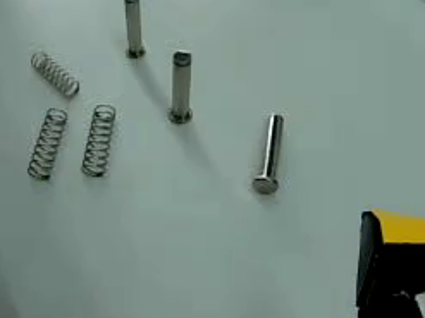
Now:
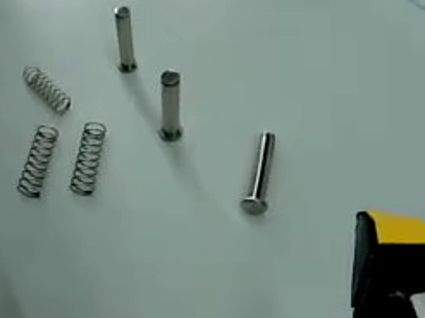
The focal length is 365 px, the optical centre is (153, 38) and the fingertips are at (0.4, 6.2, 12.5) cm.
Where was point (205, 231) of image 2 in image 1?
[216, 211]
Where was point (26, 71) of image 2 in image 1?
[34, 56]
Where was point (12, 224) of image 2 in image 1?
[21, 208]
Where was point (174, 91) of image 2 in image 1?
[185, 72]
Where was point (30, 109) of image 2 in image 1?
[38, 93]
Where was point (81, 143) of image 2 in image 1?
[91, 126]
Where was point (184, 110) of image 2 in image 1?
[193, 94]
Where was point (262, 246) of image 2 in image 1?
[271, 229]
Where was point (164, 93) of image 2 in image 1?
[175, 74]
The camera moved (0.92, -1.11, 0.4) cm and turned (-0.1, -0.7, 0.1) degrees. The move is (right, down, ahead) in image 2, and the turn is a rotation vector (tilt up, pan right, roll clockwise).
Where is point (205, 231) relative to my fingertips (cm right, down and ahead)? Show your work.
Match in image 1: (216, 211)
Lens distortion: too large to triangulate
Depth by eye ≈ 19.8 cm
Right of the camera ≈ 3.2 cm
Down from the camera ≈ 11.7 cm
Offset = (right, down, depth) - fingertips = (3.2, 11.7, 19.8) - (0.4, 6.2, 12.5) = (2.8, 5.5, 7.3) cm
Between the fingers? no
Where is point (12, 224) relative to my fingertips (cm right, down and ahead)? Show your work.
Match in image 1: (21, 208)
Lens distortion: too large to triangulate
Depth by eye ≈ 20.0 cm
Right of the camera ≈ -9.0 cm
Down from the camera ≈ 11.9 cm
Offset = (right, down, depth) - fingertips = (-9.0, 11.9, 20.0) - (0.4, 6.2, 12.5) = (-9.4, 5.7, 7.5) cm
Between the fingers? no
